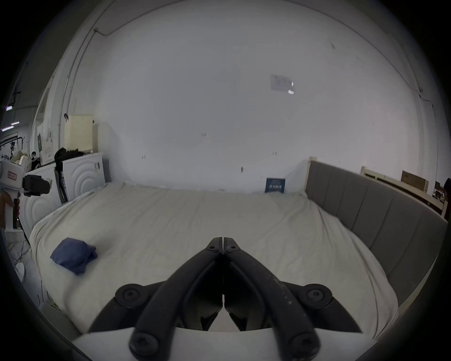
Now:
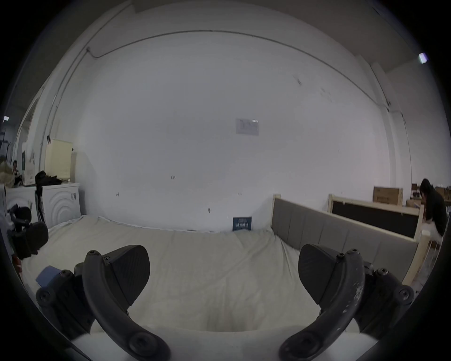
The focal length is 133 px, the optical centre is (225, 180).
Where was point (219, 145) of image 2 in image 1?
[252, 100]
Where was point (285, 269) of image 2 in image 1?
[324, 235]
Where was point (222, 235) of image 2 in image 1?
[255, 196]
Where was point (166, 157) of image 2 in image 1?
[195, 114]
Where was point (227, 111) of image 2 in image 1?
[260, 67]
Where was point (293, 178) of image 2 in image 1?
[329, 143]
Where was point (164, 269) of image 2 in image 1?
[195, 229]
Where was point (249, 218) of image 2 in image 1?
[283, 180]
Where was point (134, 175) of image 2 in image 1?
[161, 135]
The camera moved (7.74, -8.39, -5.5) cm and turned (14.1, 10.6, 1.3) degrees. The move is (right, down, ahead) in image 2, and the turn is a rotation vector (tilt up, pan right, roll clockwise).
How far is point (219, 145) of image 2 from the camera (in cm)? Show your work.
Match in image 1: (252, 100)
Lens distortion: too large to triangulate
Depth by eye ~ 118.8 cm
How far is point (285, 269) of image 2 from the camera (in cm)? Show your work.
Match in image 1: (324, 235)
Lens distortion: too large to triangulate
Depth by eye ~ 53.8 cm
